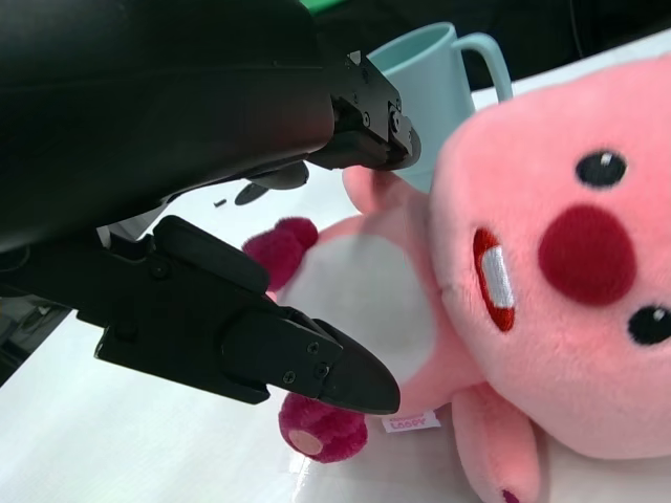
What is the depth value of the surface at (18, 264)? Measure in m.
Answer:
approx. 0.068 metres
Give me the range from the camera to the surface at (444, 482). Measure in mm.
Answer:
approx. 161 millimetres
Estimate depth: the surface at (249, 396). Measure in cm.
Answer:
approx. 9.6 centimetres
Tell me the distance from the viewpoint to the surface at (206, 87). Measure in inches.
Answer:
approx. 2.6 inches
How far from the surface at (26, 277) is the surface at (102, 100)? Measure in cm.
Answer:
approx. 3.5 centimetres
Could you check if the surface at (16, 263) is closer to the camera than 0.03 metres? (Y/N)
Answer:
N
